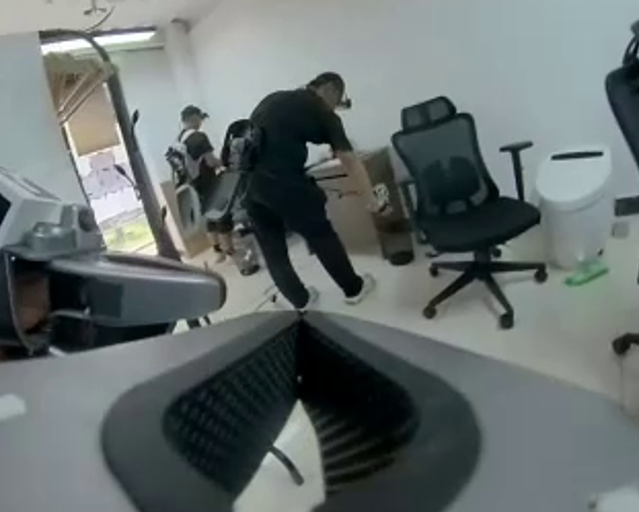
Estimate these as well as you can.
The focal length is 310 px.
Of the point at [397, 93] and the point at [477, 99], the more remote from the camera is the point at [397, 93].
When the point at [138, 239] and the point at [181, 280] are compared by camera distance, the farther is the point at [138, 239].
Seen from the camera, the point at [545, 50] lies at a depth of 1.31 meters.
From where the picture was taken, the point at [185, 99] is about 3.22 meters away.
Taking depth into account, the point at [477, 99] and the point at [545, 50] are 0.52 meters apart.
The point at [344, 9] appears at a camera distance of 1.85 meters.
